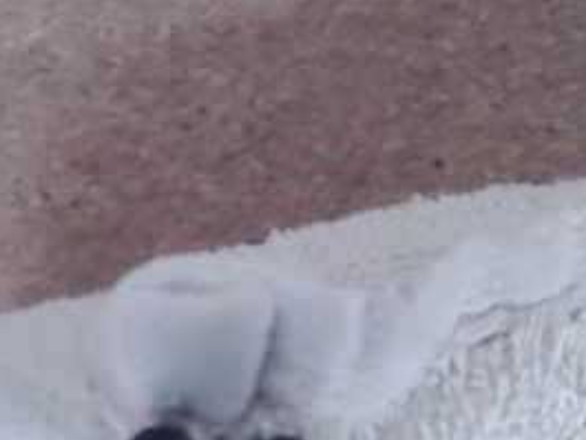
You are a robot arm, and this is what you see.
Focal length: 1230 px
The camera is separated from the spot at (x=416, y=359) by 12.7 cm.
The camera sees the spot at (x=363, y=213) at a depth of 14.1 cm.
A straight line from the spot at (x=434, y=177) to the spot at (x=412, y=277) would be 2.0 cm long.
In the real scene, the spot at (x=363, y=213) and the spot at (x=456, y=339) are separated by 2.0 cm, point to point.
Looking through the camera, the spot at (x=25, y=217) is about 13.5 cm away.
